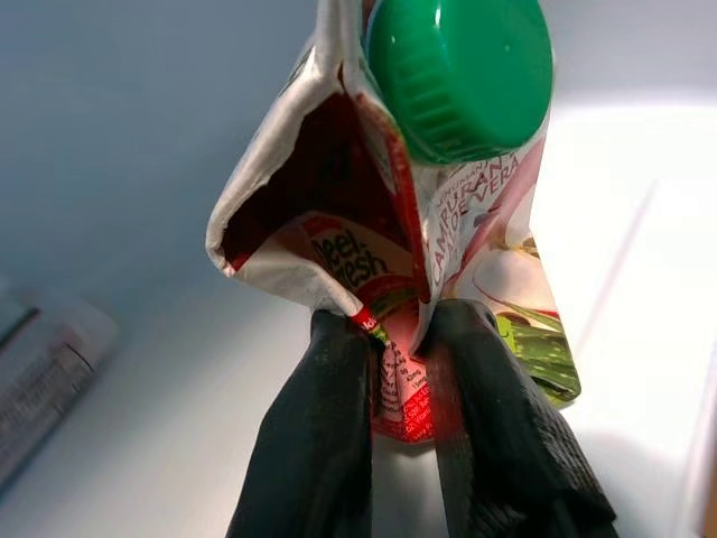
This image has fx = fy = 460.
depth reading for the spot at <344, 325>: 0.09 meters
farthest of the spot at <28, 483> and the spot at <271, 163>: the spot at <28, 483>
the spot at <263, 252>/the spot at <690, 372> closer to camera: the spot at <263, 252>
